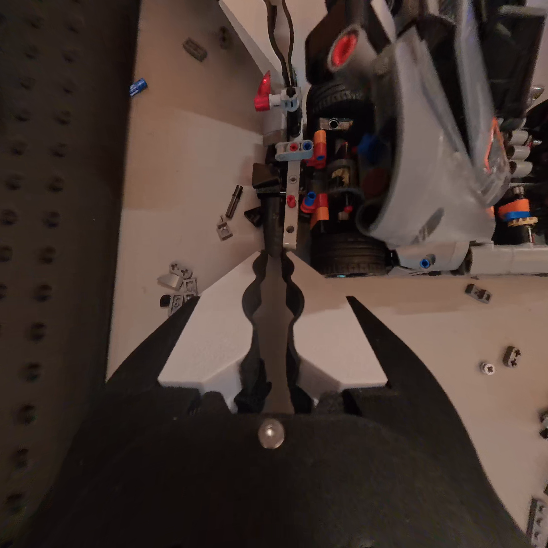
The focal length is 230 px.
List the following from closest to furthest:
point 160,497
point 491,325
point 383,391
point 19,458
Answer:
point 160,497
point 383,391
point 19,458
point 491,325

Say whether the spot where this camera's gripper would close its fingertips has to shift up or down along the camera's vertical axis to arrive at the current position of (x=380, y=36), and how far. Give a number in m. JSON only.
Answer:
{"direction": "up", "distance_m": 0.046}

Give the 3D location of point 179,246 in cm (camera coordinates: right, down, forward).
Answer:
(-6.6, -1.9, 16.1)

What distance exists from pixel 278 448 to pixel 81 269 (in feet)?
0.500

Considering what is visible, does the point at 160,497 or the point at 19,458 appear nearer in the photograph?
the point at 160,497

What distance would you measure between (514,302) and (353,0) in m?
0.214

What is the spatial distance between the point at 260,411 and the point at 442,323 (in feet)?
0.469

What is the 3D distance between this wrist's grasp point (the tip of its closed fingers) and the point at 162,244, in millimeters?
78

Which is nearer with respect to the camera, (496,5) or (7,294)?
(496,5)

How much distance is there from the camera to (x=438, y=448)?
5.1 cm

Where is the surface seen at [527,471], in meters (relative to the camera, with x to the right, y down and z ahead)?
(0.173, 0.136, 0.158)

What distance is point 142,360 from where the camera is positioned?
6.8 cm

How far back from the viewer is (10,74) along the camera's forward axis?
0.469 ft

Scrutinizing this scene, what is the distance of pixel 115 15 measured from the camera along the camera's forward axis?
0.160 metres

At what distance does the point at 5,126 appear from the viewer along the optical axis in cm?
13.9

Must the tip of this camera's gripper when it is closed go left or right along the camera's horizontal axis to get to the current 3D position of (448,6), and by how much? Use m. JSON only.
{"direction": "right", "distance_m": 0.038}

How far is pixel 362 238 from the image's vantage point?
12.5cm

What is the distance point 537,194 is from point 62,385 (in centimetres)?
30.6

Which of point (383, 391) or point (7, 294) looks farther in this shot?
point (7, 294)

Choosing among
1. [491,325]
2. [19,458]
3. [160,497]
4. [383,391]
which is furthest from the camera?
[491,325]

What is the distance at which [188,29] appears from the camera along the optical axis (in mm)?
178

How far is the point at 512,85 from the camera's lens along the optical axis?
0.224 feet

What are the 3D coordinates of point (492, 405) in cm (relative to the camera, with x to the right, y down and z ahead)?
(15.4, 9.3, 16.2)

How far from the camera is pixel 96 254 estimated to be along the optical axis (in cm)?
14.3

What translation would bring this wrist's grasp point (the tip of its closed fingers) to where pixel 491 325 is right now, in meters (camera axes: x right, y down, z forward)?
(0.159, 0.053, 0.016)

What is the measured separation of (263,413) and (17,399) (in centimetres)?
13.7

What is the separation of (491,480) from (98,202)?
0.318m
